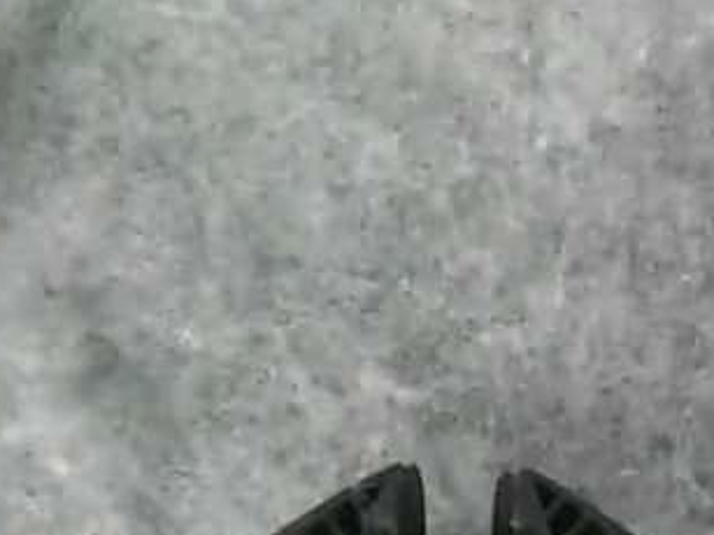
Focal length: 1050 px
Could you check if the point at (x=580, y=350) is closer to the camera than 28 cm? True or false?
True
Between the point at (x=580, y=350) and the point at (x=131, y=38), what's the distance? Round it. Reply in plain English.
Taking depth into account, the point at (x=580, y=350) and the point at (x=131, y=38) are 7 cm apart.
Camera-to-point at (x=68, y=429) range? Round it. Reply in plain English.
The point at (x=68, y=429) is at a depth of 14 cm.
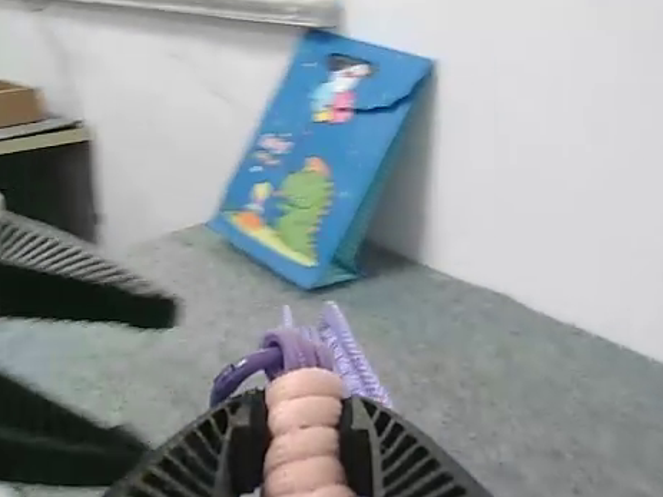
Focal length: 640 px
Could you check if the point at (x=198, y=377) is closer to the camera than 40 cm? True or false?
False
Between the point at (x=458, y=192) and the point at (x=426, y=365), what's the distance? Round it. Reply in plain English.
Taking depth into account, the point at (x=458, y=192) and the point at (x=426, y=365) are 21 cm apart.
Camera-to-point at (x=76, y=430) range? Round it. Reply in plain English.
The point at (x=76, y=430) is at a depth of 16 cm.
